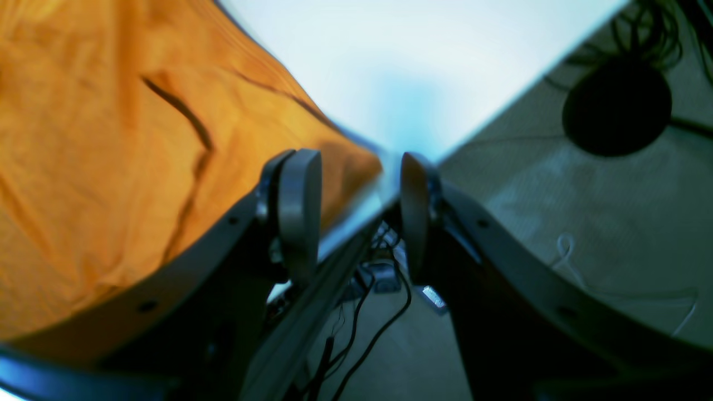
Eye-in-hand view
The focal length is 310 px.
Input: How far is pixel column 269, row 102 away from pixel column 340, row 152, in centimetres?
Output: 4 centimetres
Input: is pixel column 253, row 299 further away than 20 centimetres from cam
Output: no
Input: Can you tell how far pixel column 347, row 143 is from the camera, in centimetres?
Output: 15 centimetres
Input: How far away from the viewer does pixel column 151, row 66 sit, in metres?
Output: 0.15 metres
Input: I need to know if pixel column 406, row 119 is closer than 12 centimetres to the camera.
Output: no
